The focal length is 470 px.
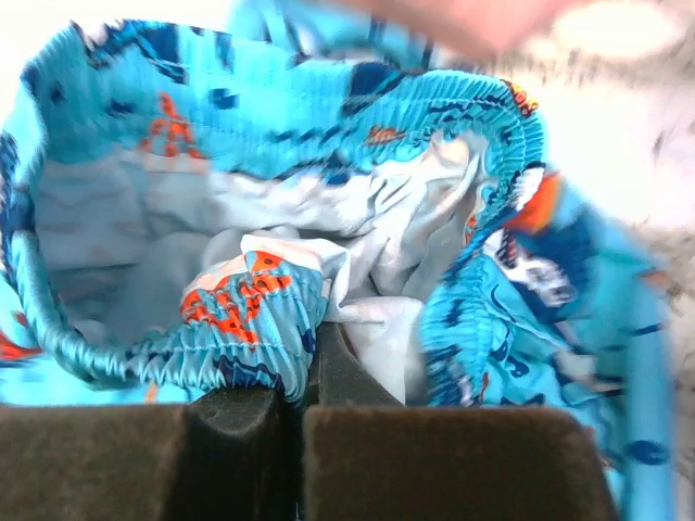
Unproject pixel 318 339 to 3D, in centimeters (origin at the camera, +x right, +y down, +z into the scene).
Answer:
(-0.7, 2.0, 11.7)

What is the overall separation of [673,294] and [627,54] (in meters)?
0.118

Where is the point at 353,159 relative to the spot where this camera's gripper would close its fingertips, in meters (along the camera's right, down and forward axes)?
(0.013, -0.059, 0.034)

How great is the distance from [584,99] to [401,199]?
0.121m

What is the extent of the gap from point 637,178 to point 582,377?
0.328 feet

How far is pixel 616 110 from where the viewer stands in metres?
0.232

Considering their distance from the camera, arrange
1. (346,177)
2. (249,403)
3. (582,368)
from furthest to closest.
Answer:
(582,368) → (346,177) → (249,403)

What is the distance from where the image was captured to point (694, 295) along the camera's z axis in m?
0.233

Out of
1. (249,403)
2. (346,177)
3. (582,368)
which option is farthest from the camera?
(582,368)

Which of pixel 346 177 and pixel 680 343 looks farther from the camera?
pixel 680 343

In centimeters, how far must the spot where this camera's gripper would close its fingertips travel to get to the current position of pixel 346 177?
6.3

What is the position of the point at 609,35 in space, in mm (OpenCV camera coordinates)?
(126, -108, 229)

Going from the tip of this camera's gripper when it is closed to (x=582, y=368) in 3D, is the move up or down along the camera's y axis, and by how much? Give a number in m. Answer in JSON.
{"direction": "down", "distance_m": 0.032}

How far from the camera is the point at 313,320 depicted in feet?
0.402

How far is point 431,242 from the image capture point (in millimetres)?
182

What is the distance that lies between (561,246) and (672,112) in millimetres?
83

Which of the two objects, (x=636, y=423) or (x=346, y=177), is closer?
(x=346, y=177)

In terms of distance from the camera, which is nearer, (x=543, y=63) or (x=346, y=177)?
(x=346, y=177)

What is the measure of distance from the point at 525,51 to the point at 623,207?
91mm

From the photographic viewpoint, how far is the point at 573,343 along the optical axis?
0.744ft

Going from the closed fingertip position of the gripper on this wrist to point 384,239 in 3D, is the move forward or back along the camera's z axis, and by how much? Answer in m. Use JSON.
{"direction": "forward", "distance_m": 0.030}

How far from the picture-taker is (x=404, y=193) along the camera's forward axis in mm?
182

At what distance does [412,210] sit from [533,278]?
7.9 cm

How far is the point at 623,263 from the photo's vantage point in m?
0.232

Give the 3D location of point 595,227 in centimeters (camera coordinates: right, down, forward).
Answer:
(11.9, -1.6, 23.1)

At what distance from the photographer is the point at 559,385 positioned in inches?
8.88

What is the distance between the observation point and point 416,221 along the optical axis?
0.181 metres
